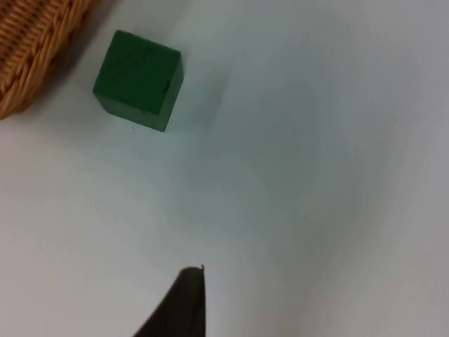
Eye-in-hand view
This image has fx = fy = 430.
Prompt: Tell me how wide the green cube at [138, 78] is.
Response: My estimate is 6.3 cm.

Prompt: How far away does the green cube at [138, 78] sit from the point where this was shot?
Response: About 29.9 cm.

